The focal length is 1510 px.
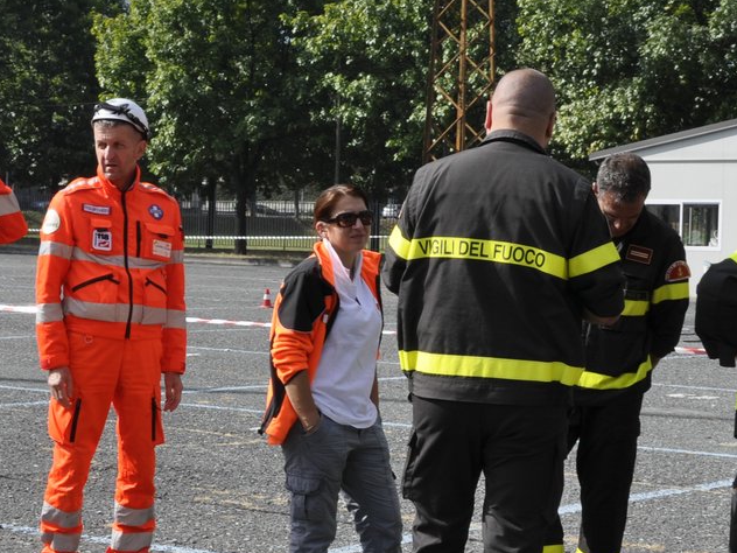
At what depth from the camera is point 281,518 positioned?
8.51 metres

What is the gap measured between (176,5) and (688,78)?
741 inches

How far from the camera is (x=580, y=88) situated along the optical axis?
141 feet

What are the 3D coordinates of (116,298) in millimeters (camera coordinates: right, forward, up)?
(-1100, 6551, -94)

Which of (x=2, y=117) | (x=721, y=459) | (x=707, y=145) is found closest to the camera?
(x=721, y=459)

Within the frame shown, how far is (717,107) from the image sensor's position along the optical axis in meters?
41.9

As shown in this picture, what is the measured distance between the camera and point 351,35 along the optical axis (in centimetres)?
4916

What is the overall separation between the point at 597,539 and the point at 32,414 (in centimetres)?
726

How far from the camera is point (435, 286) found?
4983mm

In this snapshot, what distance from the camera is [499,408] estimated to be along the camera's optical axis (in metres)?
4.86

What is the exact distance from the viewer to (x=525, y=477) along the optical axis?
16.0 ft

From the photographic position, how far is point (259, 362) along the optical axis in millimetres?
17301

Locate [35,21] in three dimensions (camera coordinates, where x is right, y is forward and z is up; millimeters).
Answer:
(-12955, 59213, 9867)

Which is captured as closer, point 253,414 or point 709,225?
point 253,414

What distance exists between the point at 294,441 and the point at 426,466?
1.04 metres

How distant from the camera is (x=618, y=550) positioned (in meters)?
6.02

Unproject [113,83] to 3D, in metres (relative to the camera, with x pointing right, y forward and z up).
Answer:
(-9.14, 54.47, 6.88)

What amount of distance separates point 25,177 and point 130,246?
55853mm

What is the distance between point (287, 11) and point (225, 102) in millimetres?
4170

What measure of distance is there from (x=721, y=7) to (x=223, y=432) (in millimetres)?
31324

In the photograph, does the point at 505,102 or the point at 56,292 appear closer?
the point at 505,102

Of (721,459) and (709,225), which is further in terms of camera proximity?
(709,225)

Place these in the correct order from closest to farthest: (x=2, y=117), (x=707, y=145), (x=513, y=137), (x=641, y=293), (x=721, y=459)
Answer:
(x=513, y=137) < (x=641, y=293) < (x=721, y=459) < (x=707, y=145) < (x=2, y=117)
